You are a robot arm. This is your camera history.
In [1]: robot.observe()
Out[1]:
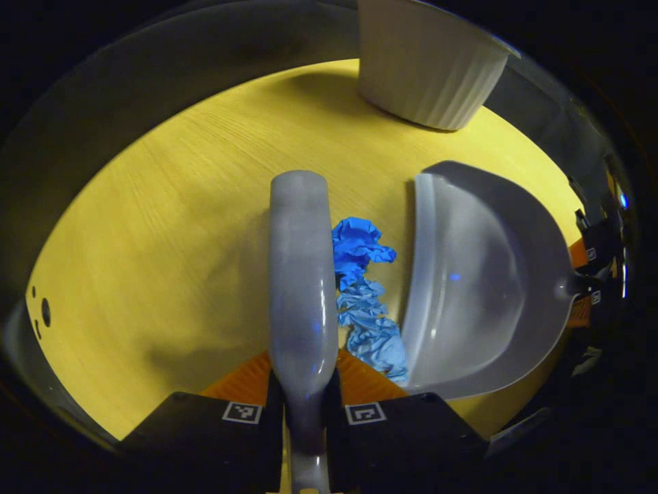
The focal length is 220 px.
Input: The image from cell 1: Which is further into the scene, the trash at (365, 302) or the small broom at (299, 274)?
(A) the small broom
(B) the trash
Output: B
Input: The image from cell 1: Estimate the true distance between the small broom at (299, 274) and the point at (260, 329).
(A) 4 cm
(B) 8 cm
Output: B
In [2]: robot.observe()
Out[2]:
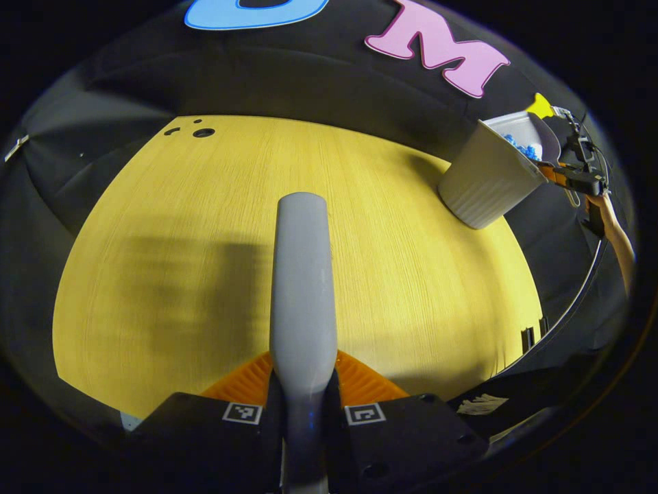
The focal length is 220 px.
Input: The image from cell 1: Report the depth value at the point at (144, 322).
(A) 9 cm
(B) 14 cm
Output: B
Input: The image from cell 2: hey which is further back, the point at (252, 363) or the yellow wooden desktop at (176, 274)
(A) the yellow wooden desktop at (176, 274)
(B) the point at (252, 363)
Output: A
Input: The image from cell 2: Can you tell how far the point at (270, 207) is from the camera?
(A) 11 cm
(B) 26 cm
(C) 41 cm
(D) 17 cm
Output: B
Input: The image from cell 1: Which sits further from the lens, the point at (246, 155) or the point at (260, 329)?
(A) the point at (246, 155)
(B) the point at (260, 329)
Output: A
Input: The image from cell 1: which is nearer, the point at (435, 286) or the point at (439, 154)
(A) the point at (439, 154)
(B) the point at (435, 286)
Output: B
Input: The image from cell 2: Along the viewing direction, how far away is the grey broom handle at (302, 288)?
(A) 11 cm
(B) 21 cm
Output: A
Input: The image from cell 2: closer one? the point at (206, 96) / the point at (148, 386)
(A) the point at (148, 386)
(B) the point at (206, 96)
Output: A
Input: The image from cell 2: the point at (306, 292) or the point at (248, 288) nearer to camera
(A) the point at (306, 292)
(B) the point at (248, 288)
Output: A
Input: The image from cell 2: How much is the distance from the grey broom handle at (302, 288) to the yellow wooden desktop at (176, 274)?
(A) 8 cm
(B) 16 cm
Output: B
